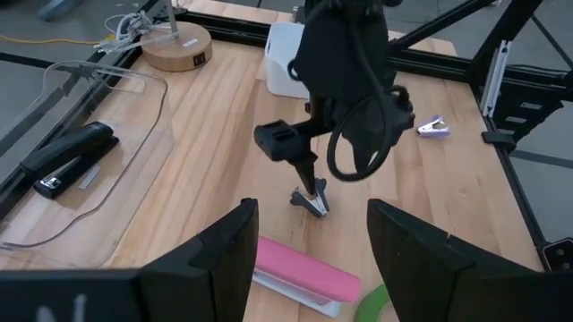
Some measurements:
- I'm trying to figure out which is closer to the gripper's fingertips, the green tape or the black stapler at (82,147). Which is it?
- the green tape
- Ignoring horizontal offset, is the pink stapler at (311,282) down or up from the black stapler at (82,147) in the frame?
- down
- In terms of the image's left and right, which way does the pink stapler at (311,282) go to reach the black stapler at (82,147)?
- left
